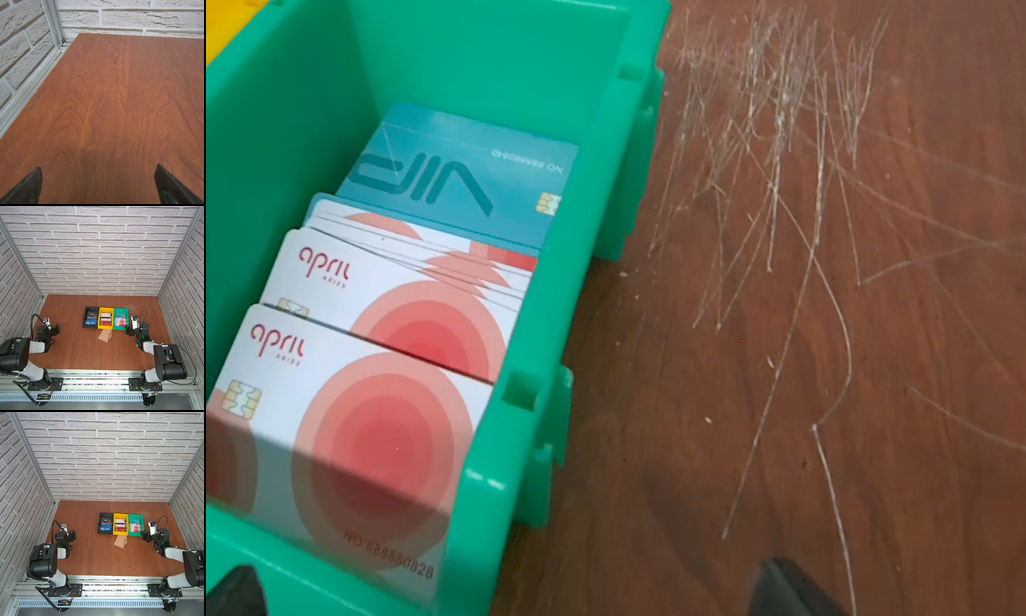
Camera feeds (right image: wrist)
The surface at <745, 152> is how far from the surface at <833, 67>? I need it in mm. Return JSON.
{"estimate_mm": 69}
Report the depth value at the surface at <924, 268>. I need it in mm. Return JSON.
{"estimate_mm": 235}
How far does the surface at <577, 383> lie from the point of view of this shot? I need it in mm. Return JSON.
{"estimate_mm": 200}
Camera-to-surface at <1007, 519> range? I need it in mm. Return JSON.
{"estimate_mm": 193}
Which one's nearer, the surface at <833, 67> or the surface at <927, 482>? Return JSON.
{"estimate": "surface at <927, 482>"}
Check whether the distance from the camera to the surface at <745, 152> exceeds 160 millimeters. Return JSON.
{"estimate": true}
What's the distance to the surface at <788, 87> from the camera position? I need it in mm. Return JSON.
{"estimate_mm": 282}
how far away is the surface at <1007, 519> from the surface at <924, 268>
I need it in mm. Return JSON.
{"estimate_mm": 80}
